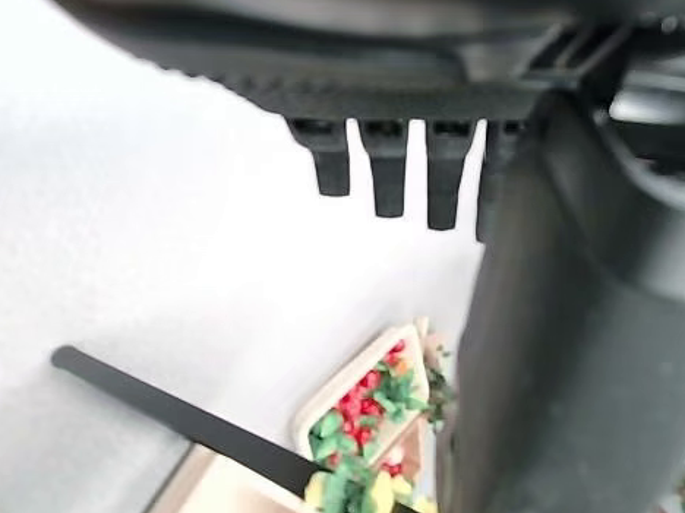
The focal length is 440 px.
Input: Would you say the point at (290, 411) or the point at (19, 101) is farther from the camera?
Output: The point at (290, 411), it's more distant.
Input: How far is the point at (9, 142) from me, looking through this camera (millimetres)?
Output: About 609 millimeters from the camera.
Input: Please tell me the depth of the point at (555, 450) as seen from the camera. Measure in millimetres.
Output: Roughly 59 millimeters from the viewpoint.
Input: Tell me if the point at (98, 219) is farther away than the point at (394, 6). Reply YES or NO.
Output: YES
Input: Can you tell how far the point at (10, 110) is from the camera (millimetres)?
Output: Approximately 606 millimeters.
